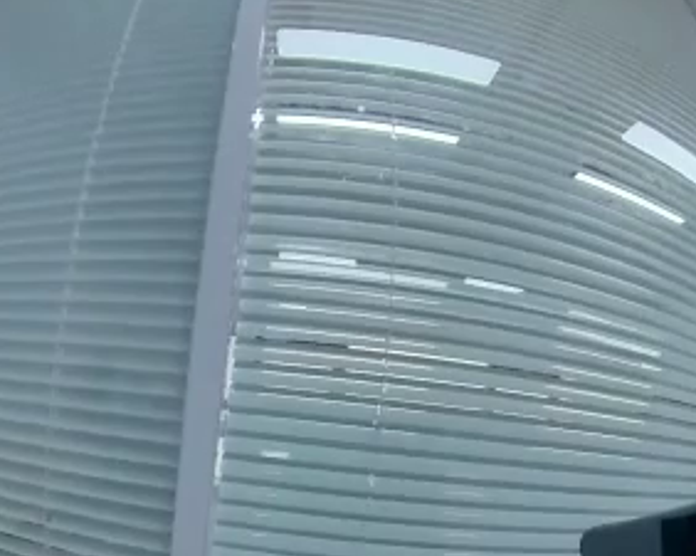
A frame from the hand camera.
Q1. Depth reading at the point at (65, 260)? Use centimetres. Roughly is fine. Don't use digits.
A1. thirty-three centimetres

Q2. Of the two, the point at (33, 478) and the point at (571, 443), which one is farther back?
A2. the point at (571, 443)

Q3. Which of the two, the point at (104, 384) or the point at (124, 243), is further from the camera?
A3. the point at (124, 243)

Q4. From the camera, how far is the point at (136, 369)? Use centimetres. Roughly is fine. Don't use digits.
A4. thirty centimetres

